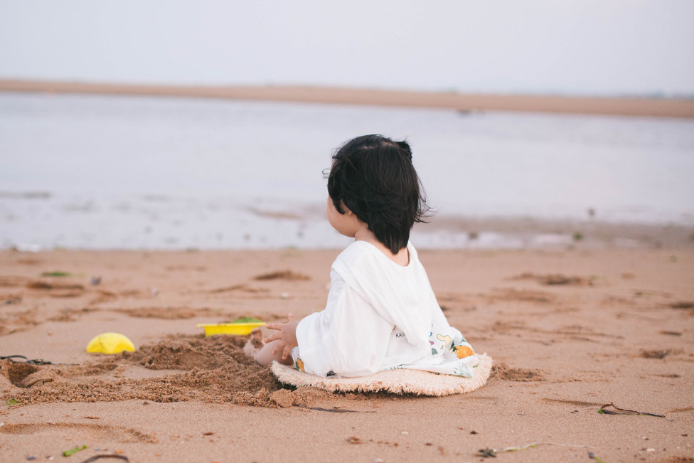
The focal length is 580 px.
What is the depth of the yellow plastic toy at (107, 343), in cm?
333.2
